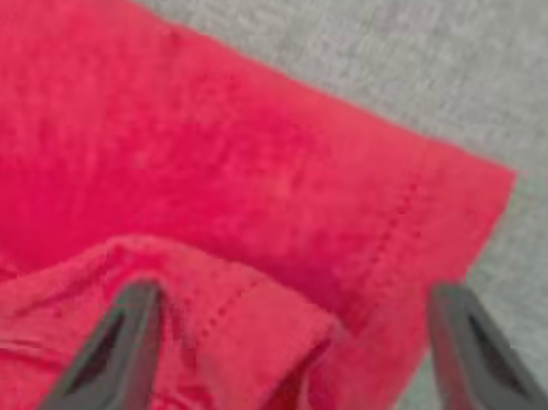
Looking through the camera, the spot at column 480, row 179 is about 0.14 metres away.
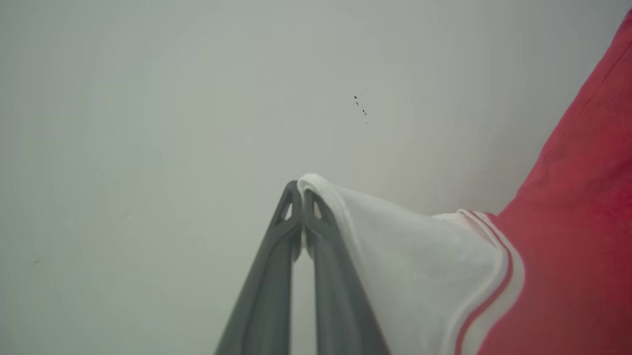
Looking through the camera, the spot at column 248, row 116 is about 0.39 metres away.
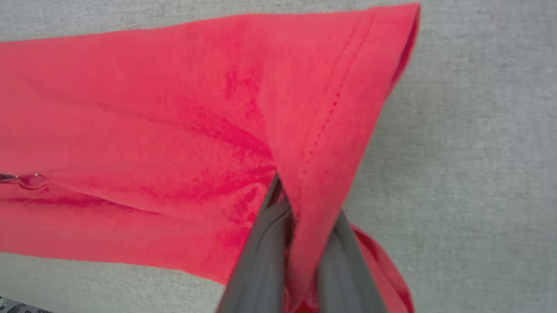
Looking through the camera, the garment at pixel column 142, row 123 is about 0.16 metres away.
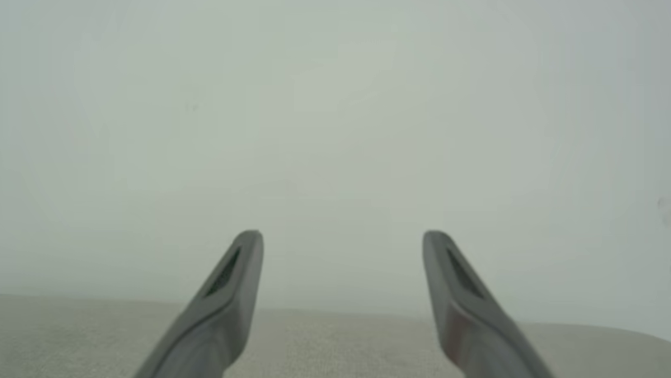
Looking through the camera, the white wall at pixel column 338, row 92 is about 0.59 metres away.
